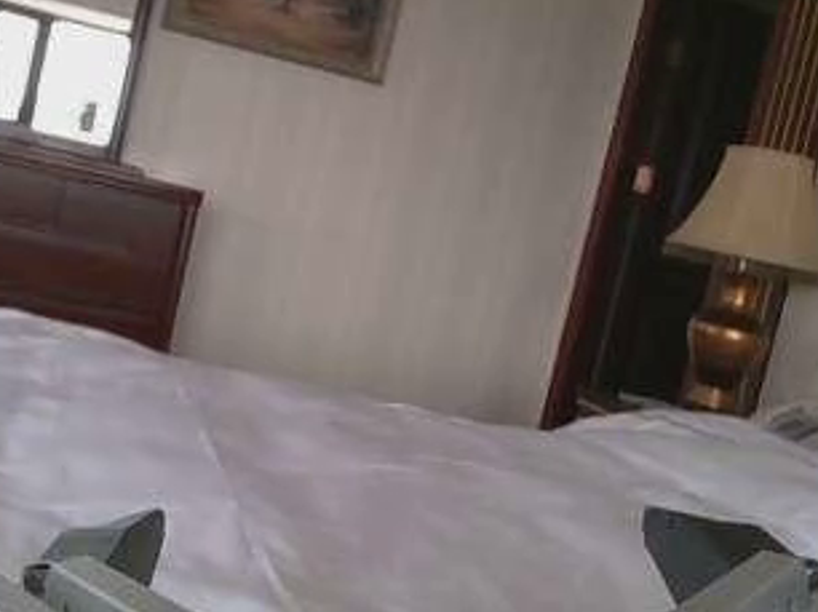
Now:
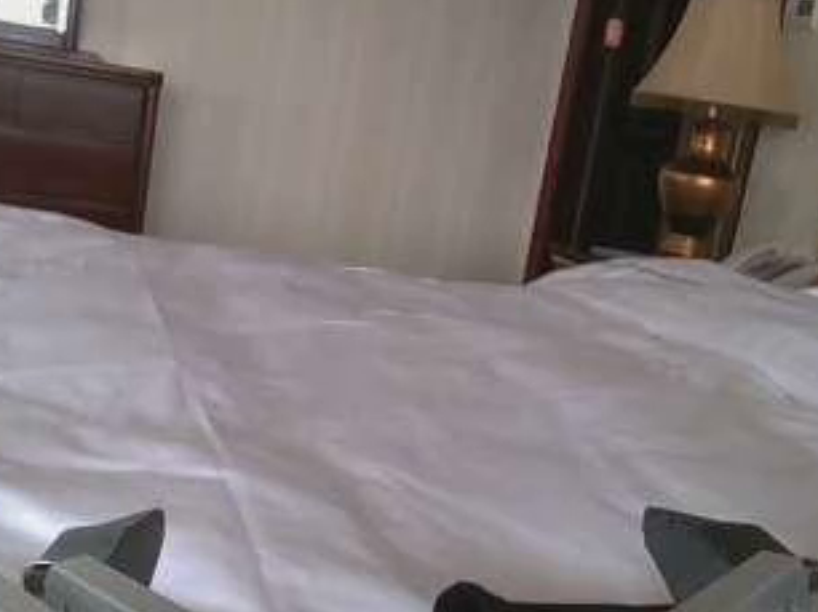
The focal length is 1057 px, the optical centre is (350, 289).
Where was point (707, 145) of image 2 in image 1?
[736, 299]
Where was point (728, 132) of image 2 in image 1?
[757, 286]
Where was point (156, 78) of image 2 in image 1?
[196, 196]
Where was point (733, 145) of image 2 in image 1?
[762, 300]
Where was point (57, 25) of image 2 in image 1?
[97, 134]
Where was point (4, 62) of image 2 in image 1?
[49, 171]
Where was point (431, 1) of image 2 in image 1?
[467, 138]
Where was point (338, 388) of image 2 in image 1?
[392, 540]
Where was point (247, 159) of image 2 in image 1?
[276, 278]
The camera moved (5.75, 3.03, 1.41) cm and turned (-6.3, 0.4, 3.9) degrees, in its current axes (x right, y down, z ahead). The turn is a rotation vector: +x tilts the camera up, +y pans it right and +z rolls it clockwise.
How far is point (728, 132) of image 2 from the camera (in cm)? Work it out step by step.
Match in image 1: (757, 286)
Lens distortion: small
With the camera's turn undone = (757, 286) rotated by (6.3, -0.4, -3.9) degrees = (747, 142)
Shift in x = 747 - 728 = 19 px
Pixels from centre = 747 - 350 = 397 px
Depth = (focal length * move right - pixels from centre * move ahead) / shift = (1057 * 5.75 - 397 * 1.41) / 19 = (6077.75 - 559.77) / 19 = 5517.98 / 19 = 290.4 cm
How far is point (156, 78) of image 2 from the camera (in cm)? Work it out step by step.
Match in image 1: (196, 196)
Lens distortion: small
With the camera's turn undone = (196, 196) rotated by (6.3, -0.4, -3.9) degrees = (176, 88)
Shift in x = 176 - 156 = 20 px
Pixels from centre = 176 - 350 = -174 px
Depth = (focal length * move right - pixels from centre * move ahead) / shift = (1057 * 5.75 - (-174) * 1.41) / 20 = (6077.75 - (-245.34)) / 20 = 6323.09 / 20 = 316.2 cm
